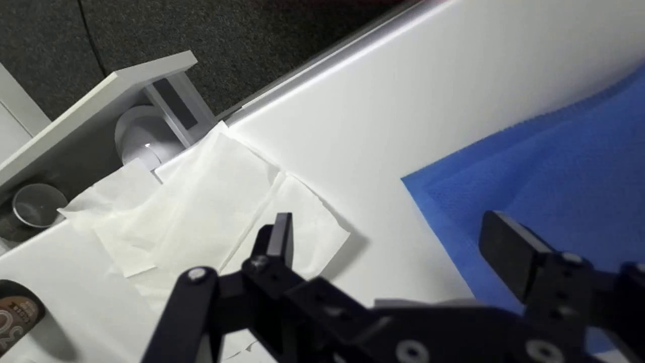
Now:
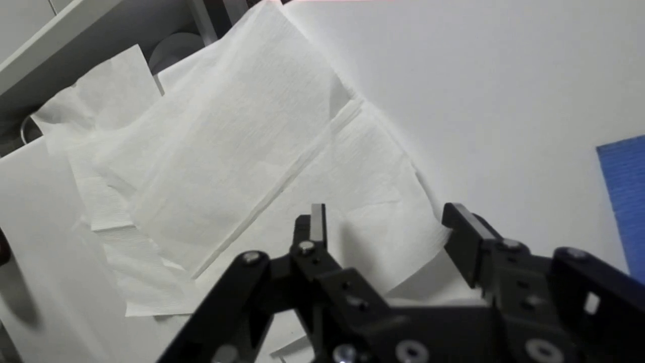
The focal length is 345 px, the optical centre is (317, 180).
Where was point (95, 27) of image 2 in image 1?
[80, 128]
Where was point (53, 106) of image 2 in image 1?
[77, 201]
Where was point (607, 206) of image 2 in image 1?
[413, 204]
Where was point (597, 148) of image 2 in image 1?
[401, 178]
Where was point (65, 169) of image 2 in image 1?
[92, 240]
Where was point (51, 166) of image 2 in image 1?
[79, 240]
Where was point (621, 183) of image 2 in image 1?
[415, 194]
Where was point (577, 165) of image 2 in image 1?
[395, 188]
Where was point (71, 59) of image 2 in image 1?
[57, 149]
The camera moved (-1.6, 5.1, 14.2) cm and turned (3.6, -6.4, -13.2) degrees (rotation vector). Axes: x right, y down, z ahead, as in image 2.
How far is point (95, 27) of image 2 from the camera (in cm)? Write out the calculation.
In image 1: (80, 128)
Lens distortion: small
Corrected for the turn = (80, 128) rotated by (-3.6, 6.4, 13.2) degrees = (149, 108)
Shift in y = 108 − 27 = 81 px
Pixels from centre = 108 − 180 = -72 px
Depth = (focal length × move down − pixels from centre × move ahead) / shift = (345 × 5.1 − (-72) × 14.2) / 81 = (1759.5 − (-1022.4)) / 81 = 2781.9 / 81 = 34.3 cm
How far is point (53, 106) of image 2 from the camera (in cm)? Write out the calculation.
In image 1: (77, 201)
Lens distortion: small
Corrected for the turn = (77, 201) rotated by (-3.6, 6.4, 13.2) degrees = (129, 173)
Shift in x = 129 − 53 = 76 px
Pixels from centre = 129 − 317 = -188 px
Depth = (focal length × move right − pixels from centre × move ahead) / shift = (345 × (-1.6) − (-188) × 14.2) / 76 = (-552 − (-2669.6)) / 76 = 2117.6 / 76 = 27.9 cm
